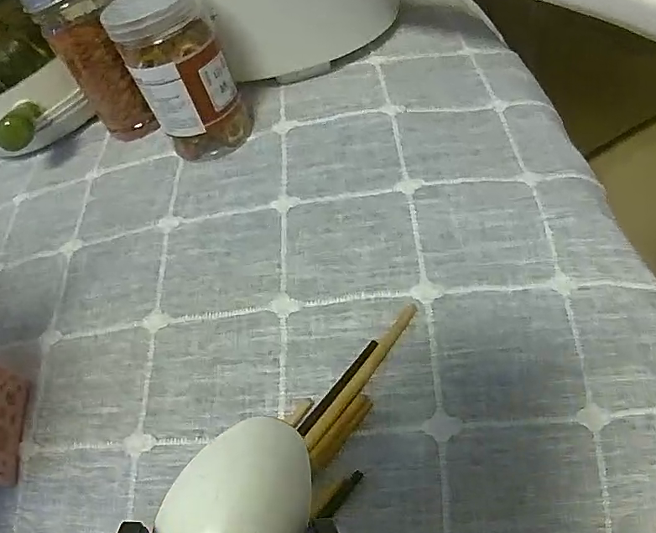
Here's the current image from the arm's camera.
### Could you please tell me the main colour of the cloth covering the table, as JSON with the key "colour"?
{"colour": "grey"}

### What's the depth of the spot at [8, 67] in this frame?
Roughly 352 mm.

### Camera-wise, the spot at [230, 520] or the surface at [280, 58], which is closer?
The spot at [230, 520].

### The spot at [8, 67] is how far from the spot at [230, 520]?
Roughly 417 mm.

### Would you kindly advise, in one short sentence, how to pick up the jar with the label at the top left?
Grip it gently but firmly around the sides and keep it upright.

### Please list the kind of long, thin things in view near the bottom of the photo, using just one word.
Sticks

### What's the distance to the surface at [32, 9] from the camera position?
Roughly 276 mm.

